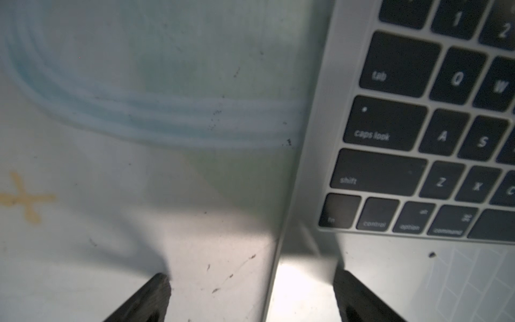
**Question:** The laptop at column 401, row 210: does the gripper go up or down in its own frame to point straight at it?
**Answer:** up

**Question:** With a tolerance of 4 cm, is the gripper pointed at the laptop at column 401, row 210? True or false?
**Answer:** False.

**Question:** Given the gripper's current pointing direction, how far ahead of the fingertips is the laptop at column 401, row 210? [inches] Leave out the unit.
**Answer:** 0.3

